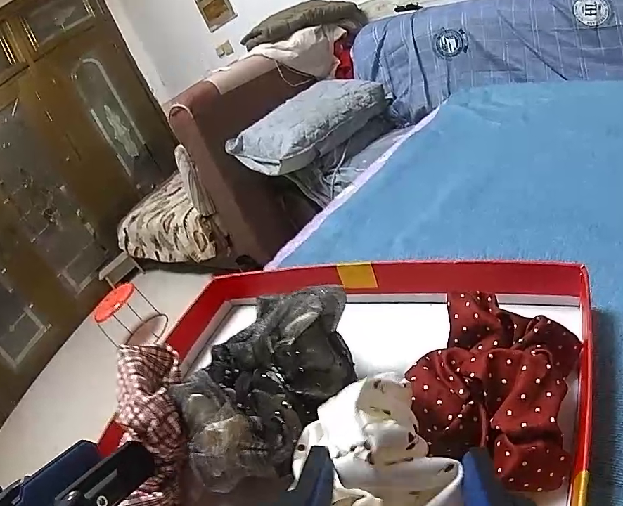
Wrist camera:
Q1. Does the photo show a grey scrunchie? Write 1 for yes and 0 for no.
A1. 1

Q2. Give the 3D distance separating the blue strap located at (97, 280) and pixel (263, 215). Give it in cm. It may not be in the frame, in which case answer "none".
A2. none

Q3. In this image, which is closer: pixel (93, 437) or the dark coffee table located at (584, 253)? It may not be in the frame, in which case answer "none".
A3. none

Q4. Locate a red tray and estimate the distance from the camera (cm). It may not be in the frame, in which case answer "none".
A4. (582, 353), 15.4 centimetres

Q5. Locate a cream scrunchie and estimate the distance from the camera (cm). It may not be in the frame, in which case answer "none".
A5. (390, 501), 10.6 centimetres

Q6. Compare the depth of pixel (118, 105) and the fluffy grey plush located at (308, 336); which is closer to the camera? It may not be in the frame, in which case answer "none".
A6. none

